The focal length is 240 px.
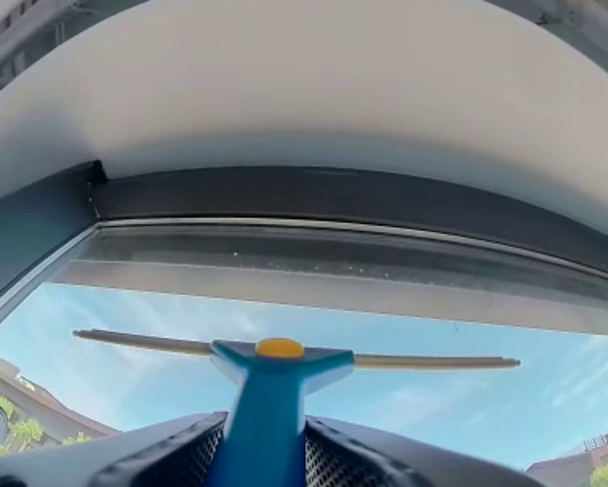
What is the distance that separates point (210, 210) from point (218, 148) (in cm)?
10.5

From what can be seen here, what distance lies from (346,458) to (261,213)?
35.2cm

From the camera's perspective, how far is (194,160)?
0.395 m

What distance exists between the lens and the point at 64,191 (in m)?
0.307

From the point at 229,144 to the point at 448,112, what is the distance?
33.8 cm

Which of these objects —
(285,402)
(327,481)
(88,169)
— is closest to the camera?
(327,481)

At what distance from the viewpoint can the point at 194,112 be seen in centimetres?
35.6

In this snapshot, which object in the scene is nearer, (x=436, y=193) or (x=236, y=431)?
(x=236, y=431)

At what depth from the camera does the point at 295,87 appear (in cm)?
33.9

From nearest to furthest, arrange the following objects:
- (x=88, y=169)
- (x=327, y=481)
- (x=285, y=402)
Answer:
(x=327, y=481)
(x=285, y=402)
(x=88, y=169)

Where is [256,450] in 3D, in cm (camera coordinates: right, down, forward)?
(-1.6, 7.8, 6.8)

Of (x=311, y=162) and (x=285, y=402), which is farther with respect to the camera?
(x=311, y=162)

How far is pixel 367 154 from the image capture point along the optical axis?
38.3 centimetres

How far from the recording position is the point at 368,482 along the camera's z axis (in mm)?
50

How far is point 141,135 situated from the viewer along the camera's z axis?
36.9 cm

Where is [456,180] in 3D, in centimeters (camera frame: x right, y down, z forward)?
(25.5, -11.3, 38.9)

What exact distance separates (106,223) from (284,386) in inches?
19.42

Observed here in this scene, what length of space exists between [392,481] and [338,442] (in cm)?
2.7

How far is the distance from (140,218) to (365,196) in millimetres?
392

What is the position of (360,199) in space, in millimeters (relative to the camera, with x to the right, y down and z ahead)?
(88, -69, 384)

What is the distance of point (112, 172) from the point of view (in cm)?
39.8

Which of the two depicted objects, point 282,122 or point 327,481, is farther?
point 282,122

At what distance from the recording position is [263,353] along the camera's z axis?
115 millimetres
